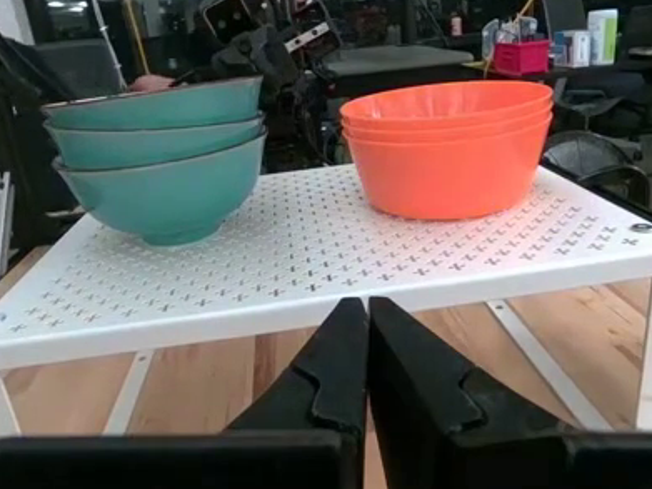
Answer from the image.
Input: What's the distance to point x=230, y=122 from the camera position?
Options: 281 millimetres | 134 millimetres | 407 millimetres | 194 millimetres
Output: 281 millimetres
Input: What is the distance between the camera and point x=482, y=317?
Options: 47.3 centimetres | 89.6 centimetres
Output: 47.3 centimetres
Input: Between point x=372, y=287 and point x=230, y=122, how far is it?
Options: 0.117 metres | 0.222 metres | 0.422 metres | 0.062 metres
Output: 0.117 metres
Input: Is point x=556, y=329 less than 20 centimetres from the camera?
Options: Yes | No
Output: No
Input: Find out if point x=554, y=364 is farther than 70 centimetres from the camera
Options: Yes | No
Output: No
